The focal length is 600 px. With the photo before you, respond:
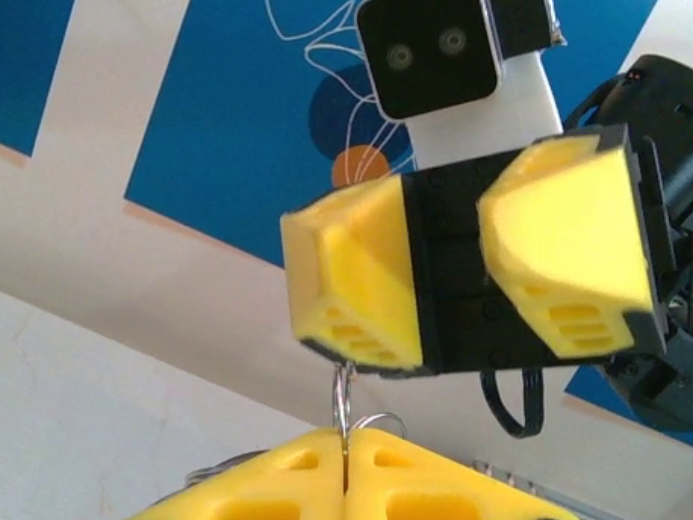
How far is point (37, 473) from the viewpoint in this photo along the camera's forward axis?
0.45m

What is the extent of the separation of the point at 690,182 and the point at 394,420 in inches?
21.01

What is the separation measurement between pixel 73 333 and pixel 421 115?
0.53 m

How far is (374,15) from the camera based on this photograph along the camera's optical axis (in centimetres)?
19.4

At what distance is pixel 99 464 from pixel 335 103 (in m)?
0.40

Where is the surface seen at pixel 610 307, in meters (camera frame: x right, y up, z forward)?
(0.053, -0.010, 0.120)

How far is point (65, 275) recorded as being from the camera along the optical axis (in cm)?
68.7

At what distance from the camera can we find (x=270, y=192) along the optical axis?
25.21 inches

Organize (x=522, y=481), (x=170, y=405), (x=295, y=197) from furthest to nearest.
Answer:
(x=522, y=481)
(x=295, y=197)
(x=170, y=405)

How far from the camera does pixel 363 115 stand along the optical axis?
60.9 cm

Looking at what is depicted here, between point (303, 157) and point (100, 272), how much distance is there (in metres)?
0.27

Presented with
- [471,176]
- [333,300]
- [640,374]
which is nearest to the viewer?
[333,300]

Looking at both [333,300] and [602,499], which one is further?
[602,499]

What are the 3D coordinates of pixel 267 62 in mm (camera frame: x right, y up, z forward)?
(-81, 202, 599)

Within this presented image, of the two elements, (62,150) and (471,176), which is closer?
(471,176)

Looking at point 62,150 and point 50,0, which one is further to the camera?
point 62,150

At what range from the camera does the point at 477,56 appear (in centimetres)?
18.8

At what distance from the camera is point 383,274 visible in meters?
0.16

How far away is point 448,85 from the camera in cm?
19.3

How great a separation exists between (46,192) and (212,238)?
0.639 ft

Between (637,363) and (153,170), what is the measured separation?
0.53 m

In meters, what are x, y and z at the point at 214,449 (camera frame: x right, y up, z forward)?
(-0.122, -0.175, 0.551)

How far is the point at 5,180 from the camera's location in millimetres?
656
